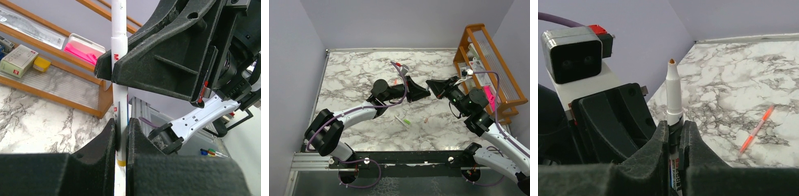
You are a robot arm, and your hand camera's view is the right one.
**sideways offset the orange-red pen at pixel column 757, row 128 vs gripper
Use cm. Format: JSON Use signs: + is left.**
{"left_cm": -16.6}

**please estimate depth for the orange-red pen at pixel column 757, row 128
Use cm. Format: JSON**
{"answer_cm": 50.8}

